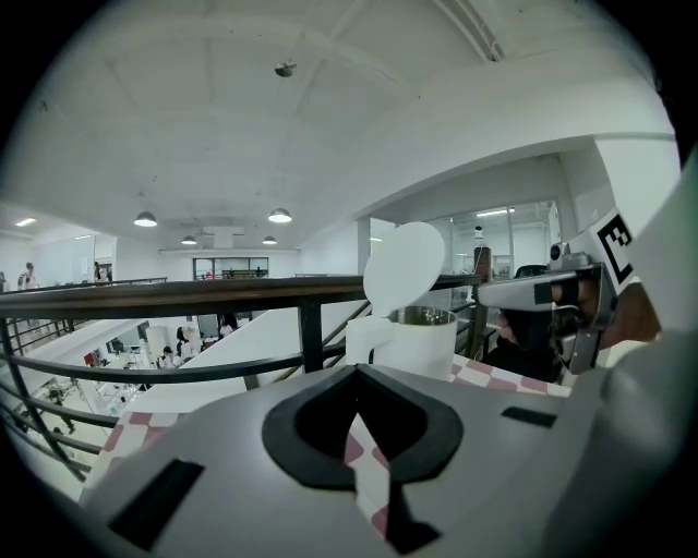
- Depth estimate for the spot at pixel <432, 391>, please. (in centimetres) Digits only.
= 6
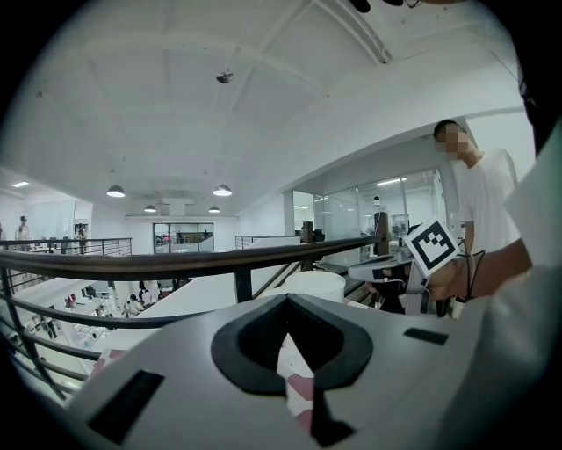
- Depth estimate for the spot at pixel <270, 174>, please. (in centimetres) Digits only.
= 337
